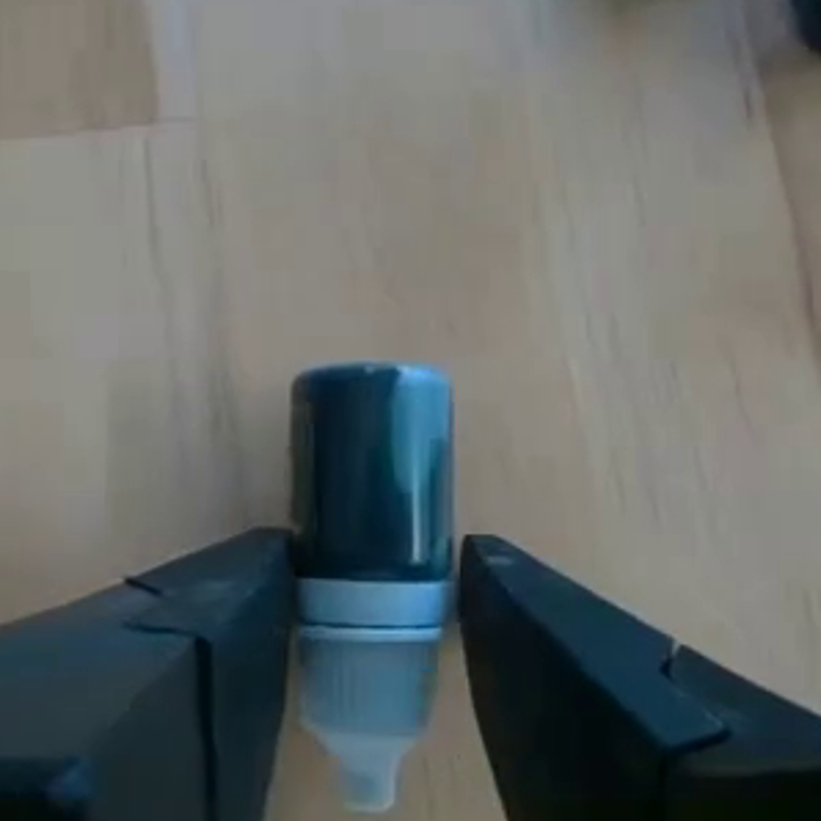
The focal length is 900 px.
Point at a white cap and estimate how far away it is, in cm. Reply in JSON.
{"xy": [367, 662], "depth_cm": 9.1}
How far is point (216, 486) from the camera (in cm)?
10.8
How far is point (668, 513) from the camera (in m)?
0.11
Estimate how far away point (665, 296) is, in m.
0.12
